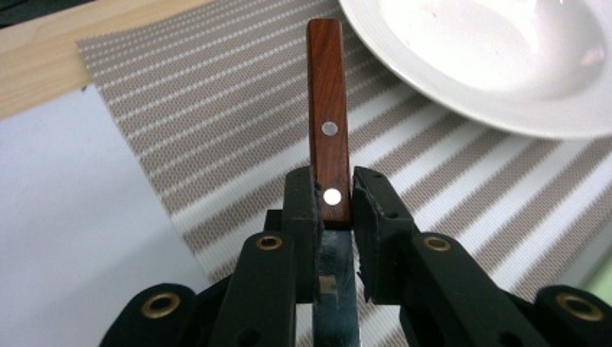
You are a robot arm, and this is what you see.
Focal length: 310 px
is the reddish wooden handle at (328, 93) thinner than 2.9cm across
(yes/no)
Yes

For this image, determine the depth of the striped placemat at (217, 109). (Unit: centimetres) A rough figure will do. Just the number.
18

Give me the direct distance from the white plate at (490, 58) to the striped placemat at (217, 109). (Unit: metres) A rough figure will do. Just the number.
0.18

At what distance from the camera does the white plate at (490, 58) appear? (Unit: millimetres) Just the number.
210

